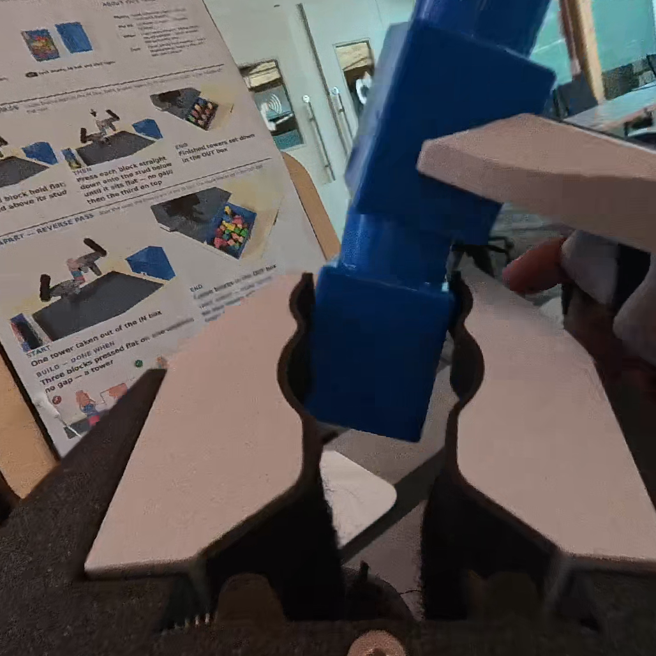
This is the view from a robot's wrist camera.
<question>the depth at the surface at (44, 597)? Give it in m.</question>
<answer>0.06 metres</answer>
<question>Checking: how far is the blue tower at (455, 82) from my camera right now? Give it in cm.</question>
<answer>9 centimetres</answer>
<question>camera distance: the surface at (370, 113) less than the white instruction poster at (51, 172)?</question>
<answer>yes</answer>
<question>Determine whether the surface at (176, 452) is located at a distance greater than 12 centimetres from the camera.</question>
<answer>no</answer>
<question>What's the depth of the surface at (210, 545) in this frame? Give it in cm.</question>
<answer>7 centimetres</answer>
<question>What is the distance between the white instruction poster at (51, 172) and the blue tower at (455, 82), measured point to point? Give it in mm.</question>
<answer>437 millimetres</answer>
